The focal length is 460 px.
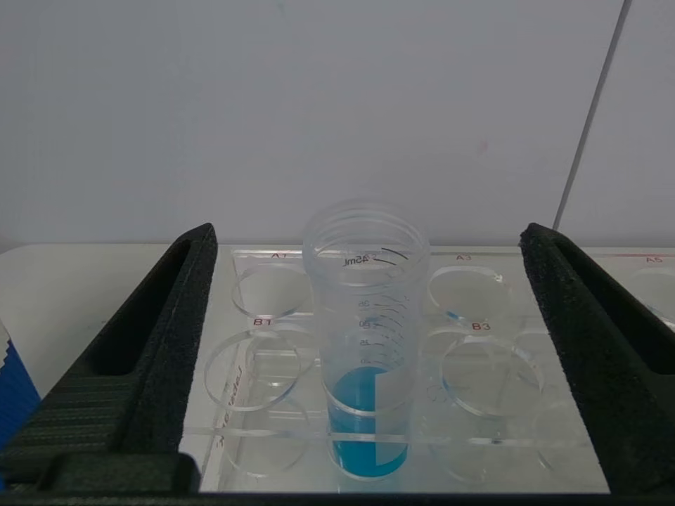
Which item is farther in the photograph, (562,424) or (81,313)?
(81,313)

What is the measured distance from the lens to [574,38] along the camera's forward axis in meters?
0.228

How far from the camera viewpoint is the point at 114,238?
32.6 cm

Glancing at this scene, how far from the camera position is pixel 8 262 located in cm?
31.7

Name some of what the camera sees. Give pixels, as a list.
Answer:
- clear graduated test tube [367, 337]

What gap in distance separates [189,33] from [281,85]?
0.176ft

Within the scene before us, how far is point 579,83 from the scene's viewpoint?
24.2 centimetres

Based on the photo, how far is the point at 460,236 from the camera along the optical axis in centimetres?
30.7

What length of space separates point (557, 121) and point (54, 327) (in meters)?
0.318

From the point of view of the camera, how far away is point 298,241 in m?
0.319

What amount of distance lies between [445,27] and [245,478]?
0.764 feet

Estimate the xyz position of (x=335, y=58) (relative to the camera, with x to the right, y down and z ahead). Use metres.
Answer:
(-0.001, -0.103, 0.239)

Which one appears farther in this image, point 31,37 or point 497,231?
point 497,231

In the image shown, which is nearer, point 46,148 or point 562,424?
point 562,424

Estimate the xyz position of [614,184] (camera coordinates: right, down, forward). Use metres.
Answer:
(0.171, -0.042, 0.280)

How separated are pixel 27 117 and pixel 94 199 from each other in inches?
2.46

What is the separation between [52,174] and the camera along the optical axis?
11.58 inches

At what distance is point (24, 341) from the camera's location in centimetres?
26.1
